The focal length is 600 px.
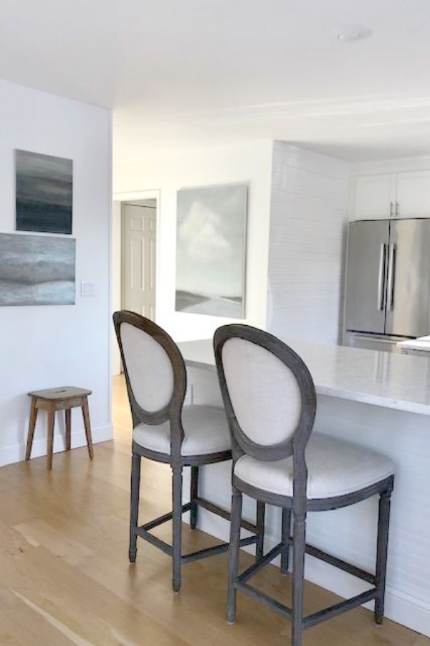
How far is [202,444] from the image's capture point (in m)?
2.42

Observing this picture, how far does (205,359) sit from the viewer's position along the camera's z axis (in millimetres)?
2570

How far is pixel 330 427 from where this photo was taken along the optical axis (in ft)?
8.06

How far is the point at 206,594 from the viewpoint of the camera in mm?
2441

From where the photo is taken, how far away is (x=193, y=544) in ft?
9.34

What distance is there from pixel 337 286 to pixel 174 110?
2633 mm

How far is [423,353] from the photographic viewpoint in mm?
4082

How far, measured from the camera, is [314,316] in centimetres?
582

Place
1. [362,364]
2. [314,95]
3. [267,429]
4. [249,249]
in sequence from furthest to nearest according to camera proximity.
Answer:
[249,249] > [314,95] > [362,364] > [267,429]

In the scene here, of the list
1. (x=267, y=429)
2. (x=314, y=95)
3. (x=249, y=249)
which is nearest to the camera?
(x=267, y=429)

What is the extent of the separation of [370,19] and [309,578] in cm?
244

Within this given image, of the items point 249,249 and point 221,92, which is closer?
point 221,92

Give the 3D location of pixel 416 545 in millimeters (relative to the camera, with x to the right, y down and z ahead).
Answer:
(740, 819, 2197)

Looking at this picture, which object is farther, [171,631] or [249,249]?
[249,249]

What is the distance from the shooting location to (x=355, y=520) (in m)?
2.38

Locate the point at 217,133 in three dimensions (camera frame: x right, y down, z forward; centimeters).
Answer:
(2, -156, 492)

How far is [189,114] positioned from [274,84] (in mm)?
945

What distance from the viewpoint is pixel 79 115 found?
164 inches

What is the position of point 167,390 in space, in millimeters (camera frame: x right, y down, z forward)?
(-190, 267, 2375)

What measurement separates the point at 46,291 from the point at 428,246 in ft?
10.8

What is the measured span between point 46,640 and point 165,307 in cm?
417

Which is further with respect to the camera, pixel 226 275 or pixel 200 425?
pixel 226 275

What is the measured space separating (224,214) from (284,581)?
3.55 meters
